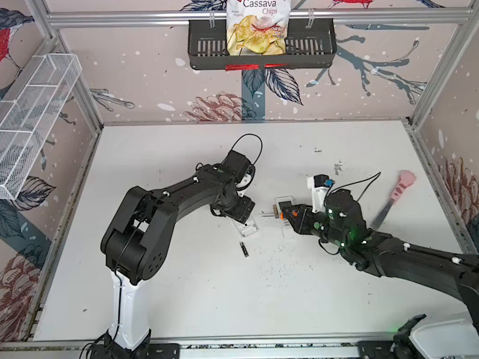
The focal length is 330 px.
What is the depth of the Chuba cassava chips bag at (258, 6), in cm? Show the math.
Edges: (227, 6), (290, 6)
True size: about 16.3 cm
Apparent size = 290 - 227 = 63 px
Distance from the camera = focal length * true size / apparent size = 330 * 16.3 / 63 = 85.4 cm
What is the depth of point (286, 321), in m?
0.842
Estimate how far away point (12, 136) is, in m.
0.771
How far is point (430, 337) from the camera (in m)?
0.597
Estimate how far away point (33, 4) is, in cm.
89.8
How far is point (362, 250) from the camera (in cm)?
65.1
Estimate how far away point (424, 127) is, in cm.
126.0
